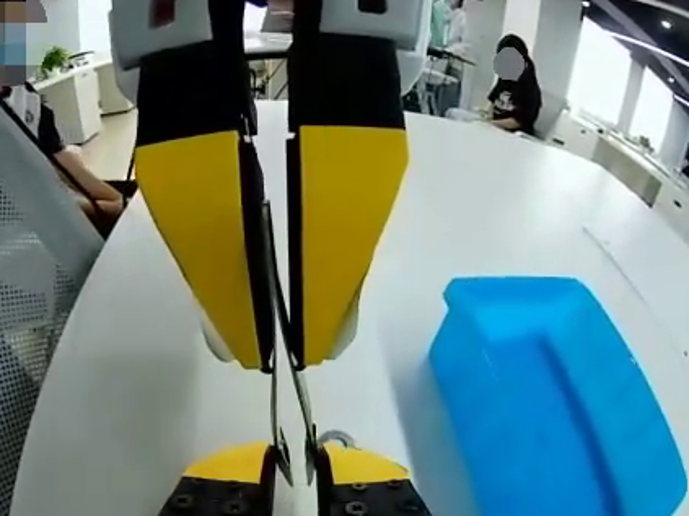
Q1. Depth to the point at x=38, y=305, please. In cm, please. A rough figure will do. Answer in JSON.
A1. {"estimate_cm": 17}

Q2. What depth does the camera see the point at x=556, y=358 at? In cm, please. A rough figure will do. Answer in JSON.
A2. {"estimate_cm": 20}

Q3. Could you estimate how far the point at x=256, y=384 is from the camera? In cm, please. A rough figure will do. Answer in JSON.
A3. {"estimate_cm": 17}

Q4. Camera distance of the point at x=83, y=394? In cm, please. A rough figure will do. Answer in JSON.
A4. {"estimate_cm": 13}

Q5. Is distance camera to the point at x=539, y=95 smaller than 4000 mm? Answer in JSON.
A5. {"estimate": true}

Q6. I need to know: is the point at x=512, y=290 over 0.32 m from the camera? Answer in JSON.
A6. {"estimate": false}

